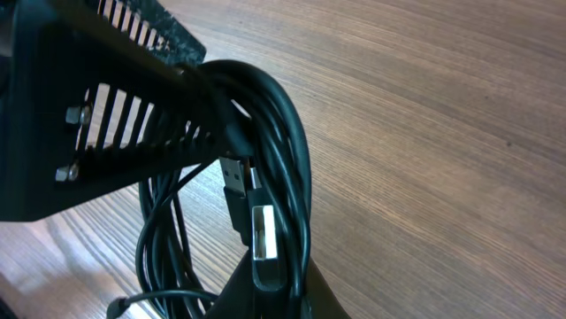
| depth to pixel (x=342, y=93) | 390 mm |
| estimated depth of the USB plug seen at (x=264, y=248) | 77 mm |
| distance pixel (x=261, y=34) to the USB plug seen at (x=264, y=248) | 438 mm |
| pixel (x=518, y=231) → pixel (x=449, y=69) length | 209 mm |
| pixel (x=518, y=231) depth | 297 mm |
